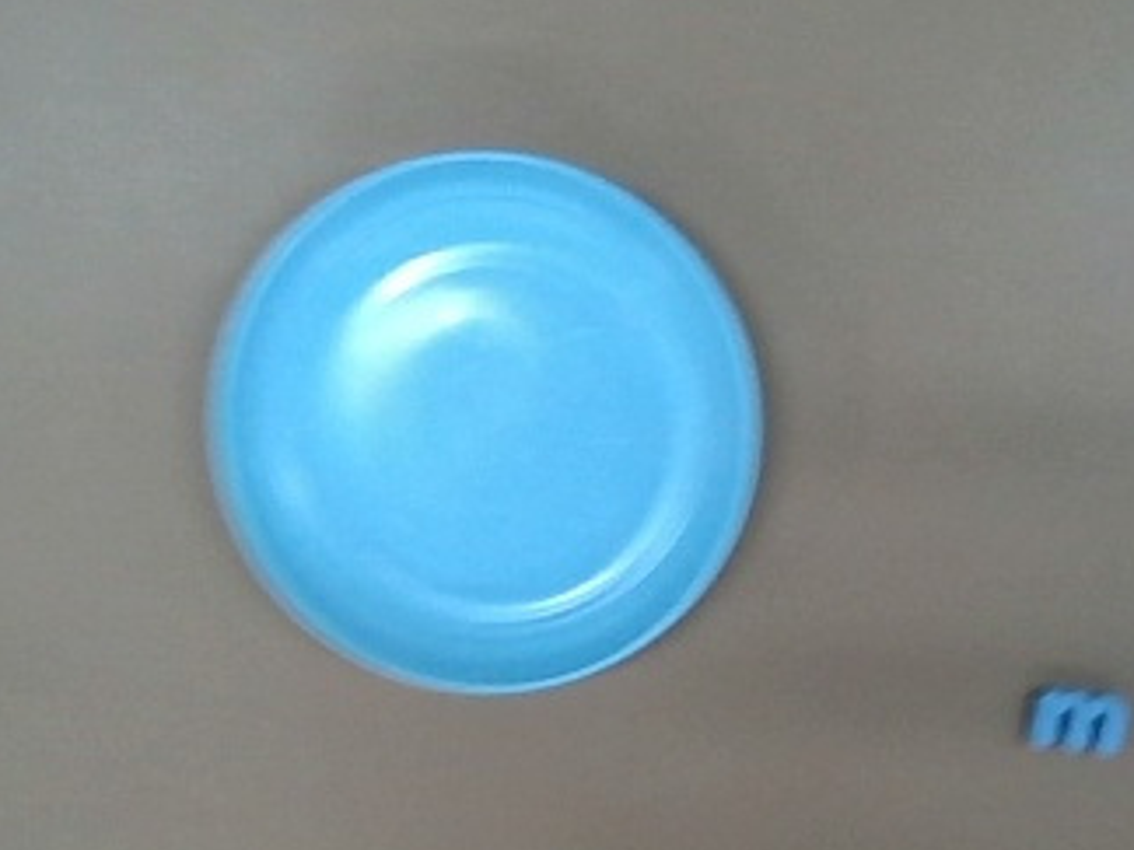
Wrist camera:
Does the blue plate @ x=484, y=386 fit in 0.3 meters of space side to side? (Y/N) Y
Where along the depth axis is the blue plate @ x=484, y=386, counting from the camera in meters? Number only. 0.52
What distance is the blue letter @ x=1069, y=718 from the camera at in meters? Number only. 0.55
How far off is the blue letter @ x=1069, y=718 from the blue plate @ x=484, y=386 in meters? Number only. 0.27
